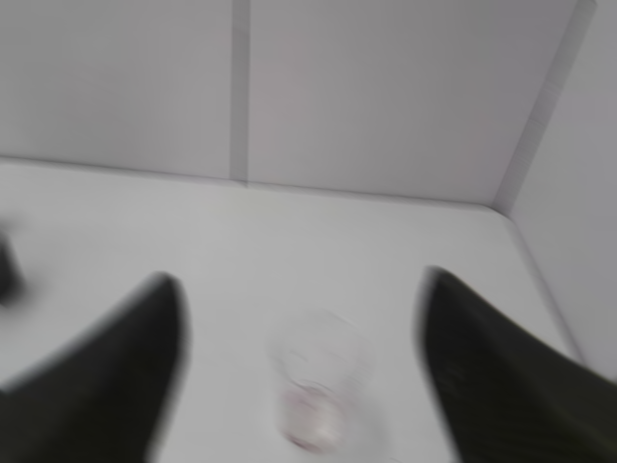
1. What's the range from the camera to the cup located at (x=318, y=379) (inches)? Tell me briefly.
Somewhere near 16.8 inches.
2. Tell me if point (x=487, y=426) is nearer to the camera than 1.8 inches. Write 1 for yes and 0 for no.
0
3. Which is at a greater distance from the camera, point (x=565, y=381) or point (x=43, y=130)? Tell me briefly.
I'd go with point (x=43, y=130).
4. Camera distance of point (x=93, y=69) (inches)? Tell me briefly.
Close to 22.9 inches.
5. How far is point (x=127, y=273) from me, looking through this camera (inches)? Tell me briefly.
The camera is 20.2 inches from point (x=127, y=273).
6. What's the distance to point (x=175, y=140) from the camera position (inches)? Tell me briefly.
That's 25.1 inches.
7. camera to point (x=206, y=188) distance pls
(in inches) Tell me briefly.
The camera is 25.7 inches from point (x=206, y=188).
